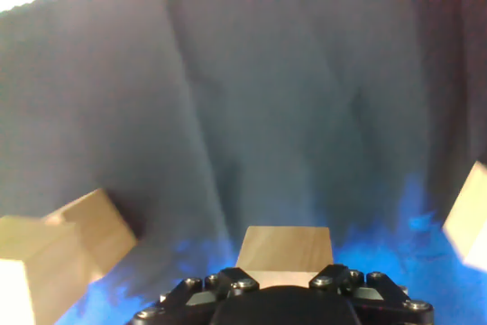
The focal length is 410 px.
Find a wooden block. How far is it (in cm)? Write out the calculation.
Location: (106, 236)
Opposite edges: (72, 202), (119, 262)
Size in pixels = sqrt((119 - 72)**2 + (262 - 202)**2) = 76 px
Actual size ~ 6.1 cm
Depth = focal length * actual size / size in pixels = 410 * 6.1 / 76 = 32.9 cm
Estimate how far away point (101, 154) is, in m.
0.348
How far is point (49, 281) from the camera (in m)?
0.272
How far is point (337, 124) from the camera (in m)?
0.320
